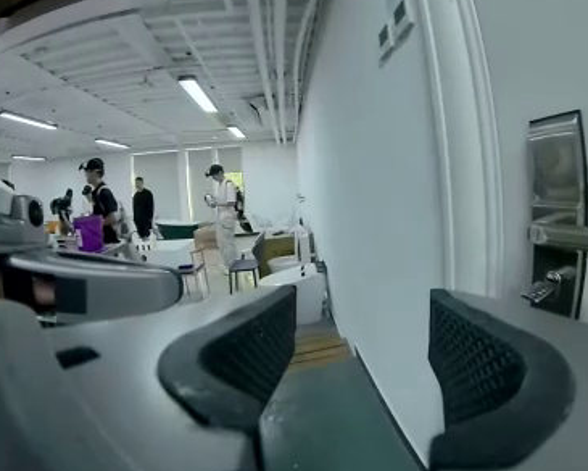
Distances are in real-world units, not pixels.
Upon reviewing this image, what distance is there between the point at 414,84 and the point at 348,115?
0.618 m

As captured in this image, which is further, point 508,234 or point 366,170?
point 366,170

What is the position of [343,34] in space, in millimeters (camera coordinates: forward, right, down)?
(887, 186, -943)

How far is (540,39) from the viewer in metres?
0.123

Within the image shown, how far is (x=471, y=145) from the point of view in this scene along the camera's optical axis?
289 millimetres

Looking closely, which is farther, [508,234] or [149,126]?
[149,126]

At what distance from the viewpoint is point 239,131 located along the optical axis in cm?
348.4

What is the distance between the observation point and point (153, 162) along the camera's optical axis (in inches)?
150.41

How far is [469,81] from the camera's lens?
0.255m

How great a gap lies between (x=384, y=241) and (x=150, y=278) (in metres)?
0.747

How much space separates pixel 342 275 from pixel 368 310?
51.8cm

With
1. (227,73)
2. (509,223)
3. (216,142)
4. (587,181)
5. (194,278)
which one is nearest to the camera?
(587,181)

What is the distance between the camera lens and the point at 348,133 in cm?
104.7

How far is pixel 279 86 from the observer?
241.4 centimetres

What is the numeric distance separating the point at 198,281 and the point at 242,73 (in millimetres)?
2658

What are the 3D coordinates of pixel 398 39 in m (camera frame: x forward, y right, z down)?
(0.440, 0.241, -0.489)

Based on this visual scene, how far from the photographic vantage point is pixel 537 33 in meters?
0.122

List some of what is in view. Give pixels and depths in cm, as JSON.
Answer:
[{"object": "small key", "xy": [546, 291], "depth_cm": 20.1}, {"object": "lock plate", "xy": [556, 194], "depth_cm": 16.6}]
